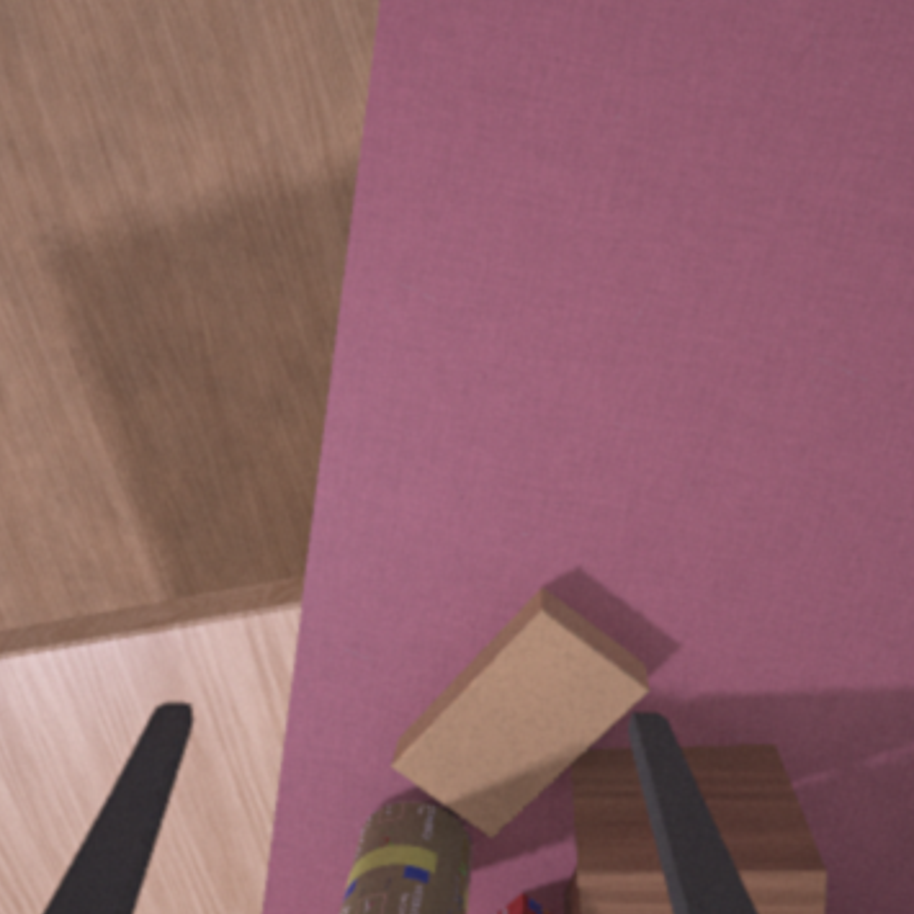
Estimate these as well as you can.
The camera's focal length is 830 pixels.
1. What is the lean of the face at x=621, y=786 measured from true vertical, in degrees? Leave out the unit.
0
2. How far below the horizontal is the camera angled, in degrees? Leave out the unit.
69
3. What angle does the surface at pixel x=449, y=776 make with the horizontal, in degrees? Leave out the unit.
0
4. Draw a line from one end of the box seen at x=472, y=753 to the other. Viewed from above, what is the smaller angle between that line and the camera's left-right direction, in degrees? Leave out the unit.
52
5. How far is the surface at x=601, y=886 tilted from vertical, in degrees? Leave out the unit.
89
